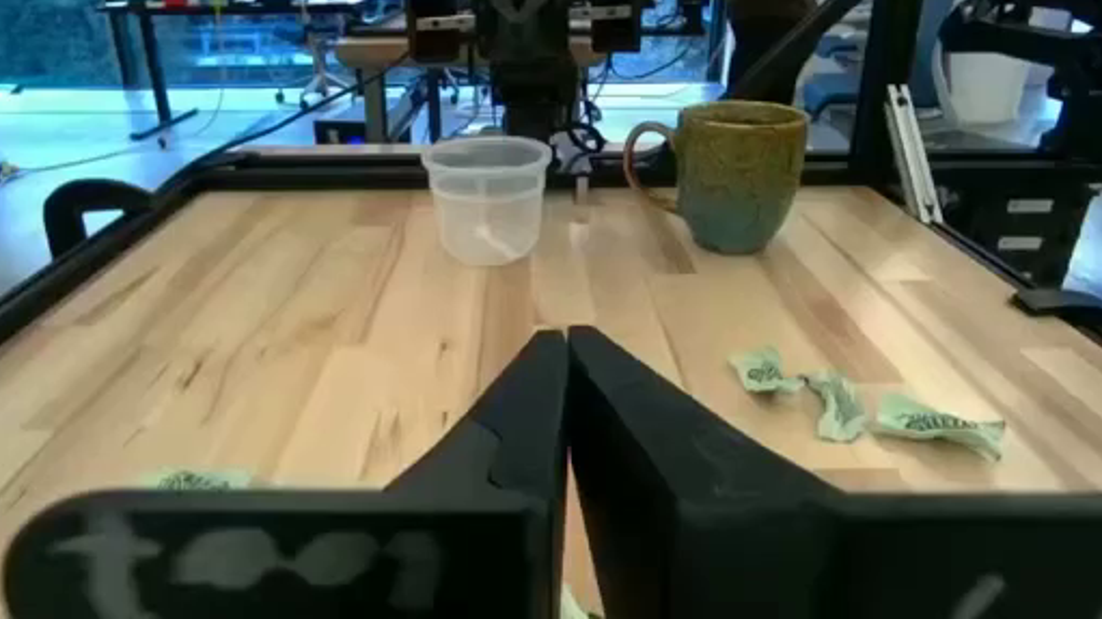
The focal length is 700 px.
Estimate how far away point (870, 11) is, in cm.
72.0
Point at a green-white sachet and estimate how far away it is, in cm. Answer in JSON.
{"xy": [906, 421], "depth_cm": 37.3}
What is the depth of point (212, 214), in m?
0.688
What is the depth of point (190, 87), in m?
4.503
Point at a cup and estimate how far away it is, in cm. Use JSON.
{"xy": [740, 141], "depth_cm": 53.4}
